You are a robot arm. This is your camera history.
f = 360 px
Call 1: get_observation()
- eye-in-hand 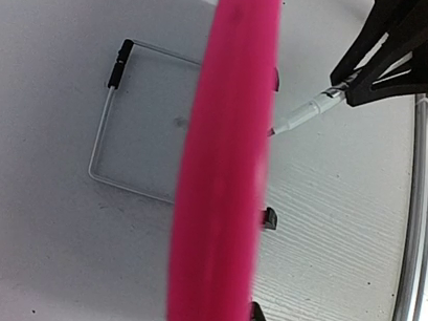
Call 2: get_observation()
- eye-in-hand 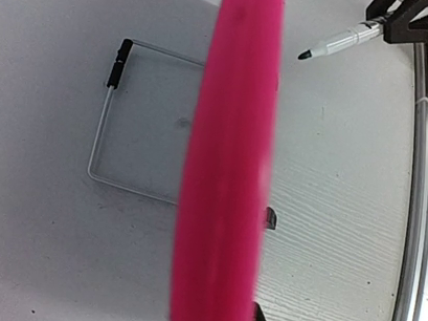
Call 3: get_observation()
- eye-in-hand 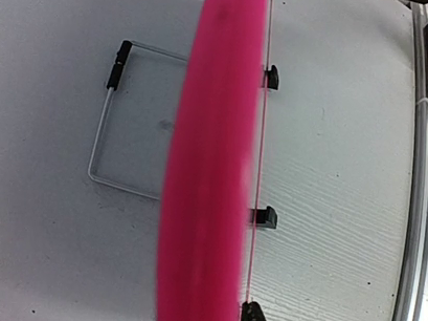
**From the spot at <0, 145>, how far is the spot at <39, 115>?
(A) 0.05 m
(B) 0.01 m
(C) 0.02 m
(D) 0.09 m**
(A) 0.05 m

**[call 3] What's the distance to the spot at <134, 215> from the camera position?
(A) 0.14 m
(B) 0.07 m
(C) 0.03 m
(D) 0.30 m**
(D) 0.30 m

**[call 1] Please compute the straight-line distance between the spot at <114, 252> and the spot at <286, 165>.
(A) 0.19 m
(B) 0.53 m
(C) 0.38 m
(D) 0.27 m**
(A) 0.19 m

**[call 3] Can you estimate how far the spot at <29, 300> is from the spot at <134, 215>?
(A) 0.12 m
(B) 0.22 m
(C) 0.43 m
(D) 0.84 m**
(A) 0.12 m

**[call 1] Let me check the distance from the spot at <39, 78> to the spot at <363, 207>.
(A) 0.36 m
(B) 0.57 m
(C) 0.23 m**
(A) 0.36 m

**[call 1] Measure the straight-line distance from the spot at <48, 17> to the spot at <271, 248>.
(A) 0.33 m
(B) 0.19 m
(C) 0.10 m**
(A) 0.33 m

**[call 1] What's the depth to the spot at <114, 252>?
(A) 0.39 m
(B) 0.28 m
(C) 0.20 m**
(B) 0.28 m

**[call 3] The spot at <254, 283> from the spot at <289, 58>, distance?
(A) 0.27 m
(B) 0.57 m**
(A) 0.27 m

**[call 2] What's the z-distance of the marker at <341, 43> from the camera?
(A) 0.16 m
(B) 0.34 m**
(A) 0.16 m

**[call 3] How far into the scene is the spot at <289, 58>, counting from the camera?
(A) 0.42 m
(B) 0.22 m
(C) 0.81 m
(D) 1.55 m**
(A) 0.42 m

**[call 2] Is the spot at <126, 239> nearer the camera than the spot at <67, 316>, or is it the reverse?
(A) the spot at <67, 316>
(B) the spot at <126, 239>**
(A) the spot at <67, 316>

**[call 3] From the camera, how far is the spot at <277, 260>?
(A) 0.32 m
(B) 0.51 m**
(A) 0.32 m

